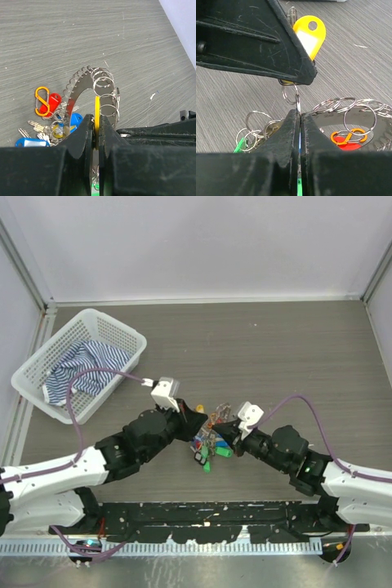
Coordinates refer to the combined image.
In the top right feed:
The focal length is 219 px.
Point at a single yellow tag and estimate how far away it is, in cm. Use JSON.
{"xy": [311, 35], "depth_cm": 14.2}
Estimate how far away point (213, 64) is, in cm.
12.6
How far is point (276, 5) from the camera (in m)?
0.122
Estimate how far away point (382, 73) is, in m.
0.368
